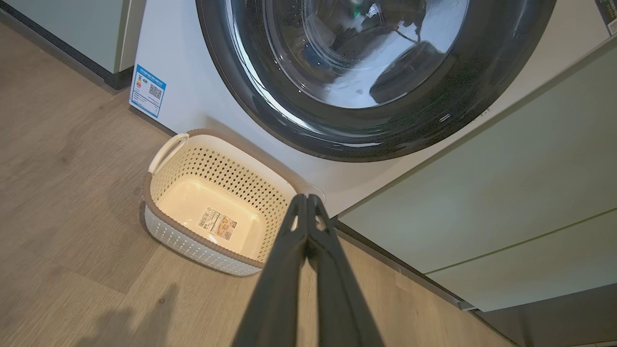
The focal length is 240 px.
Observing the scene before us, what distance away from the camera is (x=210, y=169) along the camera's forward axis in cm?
55.2

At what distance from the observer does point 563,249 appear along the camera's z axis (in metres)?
0.590

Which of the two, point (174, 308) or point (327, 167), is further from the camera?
point (327, 167)

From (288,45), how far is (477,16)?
0.916ft

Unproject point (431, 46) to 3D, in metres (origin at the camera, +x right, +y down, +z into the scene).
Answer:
(0.186, -0.184, 0.352)

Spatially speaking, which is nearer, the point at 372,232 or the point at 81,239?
the point at 81,239

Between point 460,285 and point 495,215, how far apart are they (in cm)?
40.2

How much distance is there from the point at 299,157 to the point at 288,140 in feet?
0.288

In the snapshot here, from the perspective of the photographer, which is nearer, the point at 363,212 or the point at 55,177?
the point at 55,177

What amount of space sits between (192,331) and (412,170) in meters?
0.523

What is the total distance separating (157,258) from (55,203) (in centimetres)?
19.9

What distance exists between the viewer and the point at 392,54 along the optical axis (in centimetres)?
37.5

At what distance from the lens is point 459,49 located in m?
0.337

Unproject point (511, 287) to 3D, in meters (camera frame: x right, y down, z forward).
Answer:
(0.683, 0.407, 0.762)

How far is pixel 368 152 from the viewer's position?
441 millimetres

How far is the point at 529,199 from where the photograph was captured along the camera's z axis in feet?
1.646

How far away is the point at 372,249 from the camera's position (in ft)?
2.671

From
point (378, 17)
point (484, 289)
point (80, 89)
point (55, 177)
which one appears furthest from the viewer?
point (484, 289)

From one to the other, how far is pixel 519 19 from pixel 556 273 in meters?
0.791

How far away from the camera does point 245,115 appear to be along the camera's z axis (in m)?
0.496

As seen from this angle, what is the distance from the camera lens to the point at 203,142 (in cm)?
49.4

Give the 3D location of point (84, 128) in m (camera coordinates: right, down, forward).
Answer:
(-0.485, -0.084, 0.490)

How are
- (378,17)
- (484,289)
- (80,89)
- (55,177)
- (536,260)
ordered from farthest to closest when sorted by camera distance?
(484,289)
(536,260)
(80,89)
(55,177)
(378,17)
